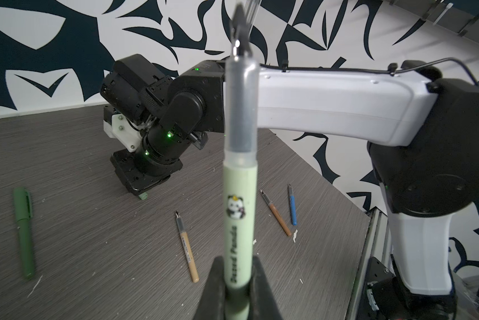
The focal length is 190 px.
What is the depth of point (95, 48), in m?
0.445
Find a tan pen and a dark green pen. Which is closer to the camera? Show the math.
Tan pen: at (184, 236), depth ≈ 34.2 cm
Dark green pen: at (21, 195), depth ≈ 29.3 cm
Comparison: 29.3 < 34.2
Closer to the camera: dark green pen
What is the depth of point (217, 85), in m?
0.186
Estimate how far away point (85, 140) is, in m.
0.410
